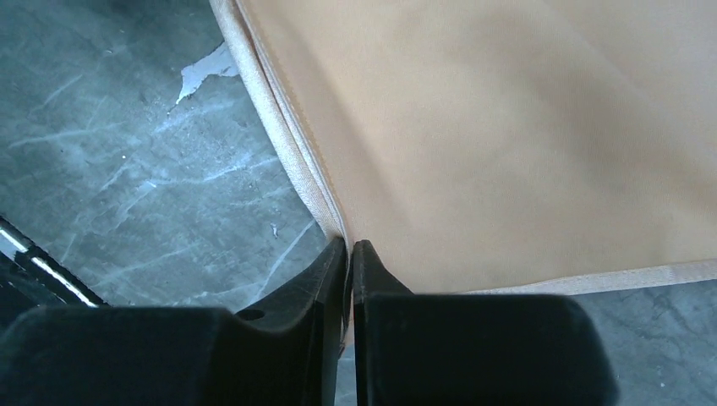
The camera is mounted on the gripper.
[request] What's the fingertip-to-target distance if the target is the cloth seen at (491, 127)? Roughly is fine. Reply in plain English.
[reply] My estimate: 3 inches.
